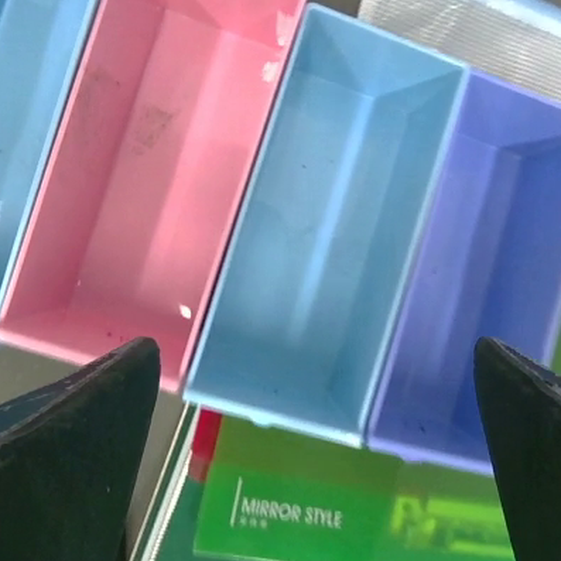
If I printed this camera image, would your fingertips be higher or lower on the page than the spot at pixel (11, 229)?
lower
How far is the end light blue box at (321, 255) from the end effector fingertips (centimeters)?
15.1cm
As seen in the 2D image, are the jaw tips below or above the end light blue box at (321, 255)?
below
